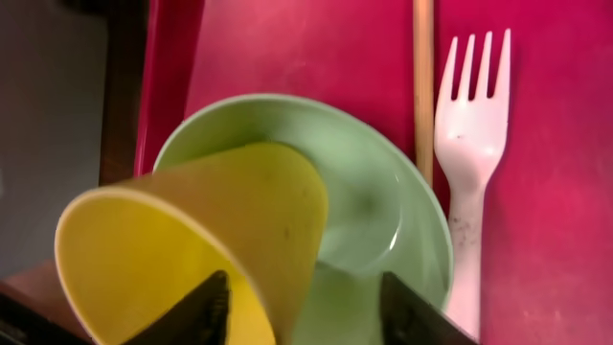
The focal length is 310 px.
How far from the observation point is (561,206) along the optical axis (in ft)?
0.410

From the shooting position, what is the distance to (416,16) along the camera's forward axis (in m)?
0.114

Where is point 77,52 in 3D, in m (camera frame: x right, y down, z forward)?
(-0.117, -0.062, 0.159)

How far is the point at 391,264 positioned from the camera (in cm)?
15.1

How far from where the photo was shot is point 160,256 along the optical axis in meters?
0.112

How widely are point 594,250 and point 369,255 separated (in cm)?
9.3

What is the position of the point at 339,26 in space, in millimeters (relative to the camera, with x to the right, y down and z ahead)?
(15, -60, 128)

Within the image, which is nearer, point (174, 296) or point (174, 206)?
point (174, 206)

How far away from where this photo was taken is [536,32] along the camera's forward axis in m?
0.108

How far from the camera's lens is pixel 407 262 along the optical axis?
141 millimetres

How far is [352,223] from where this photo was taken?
0.155m

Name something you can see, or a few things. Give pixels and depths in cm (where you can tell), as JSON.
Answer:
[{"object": "pale green bowl", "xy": [373, 192], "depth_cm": 14.4}, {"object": "wooden chopstick", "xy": [422, 78], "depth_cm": 12.0}, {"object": "white fork", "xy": [470, 114], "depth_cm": 11.9}, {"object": "small yellow cup", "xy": [192, 220]}]

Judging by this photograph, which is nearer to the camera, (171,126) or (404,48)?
(404,48)

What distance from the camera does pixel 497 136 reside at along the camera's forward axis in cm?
11.9

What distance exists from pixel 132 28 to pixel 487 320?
0.233m

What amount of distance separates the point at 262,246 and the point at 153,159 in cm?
11.9

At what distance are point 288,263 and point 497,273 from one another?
0.371 feet

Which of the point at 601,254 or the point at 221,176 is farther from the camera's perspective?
the point at 601,254
